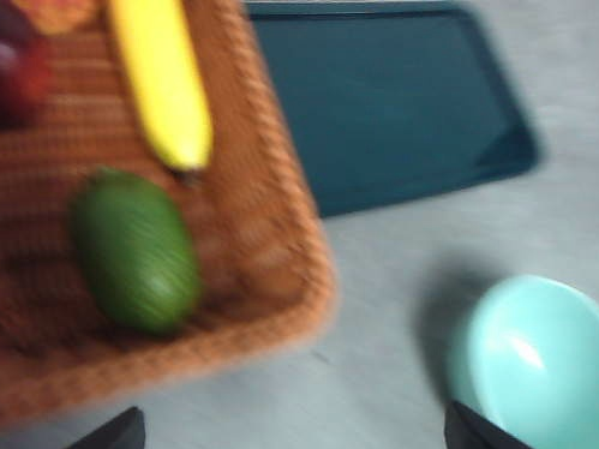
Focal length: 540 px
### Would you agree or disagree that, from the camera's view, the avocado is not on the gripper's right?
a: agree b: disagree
a

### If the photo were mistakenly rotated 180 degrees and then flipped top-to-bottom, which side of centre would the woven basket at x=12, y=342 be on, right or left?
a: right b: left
a

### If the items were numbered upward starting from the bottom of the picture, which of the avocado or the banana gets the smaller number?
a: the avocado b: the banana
a

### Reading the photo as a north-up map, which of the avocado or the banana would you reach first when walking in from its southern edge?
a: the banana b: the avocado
b

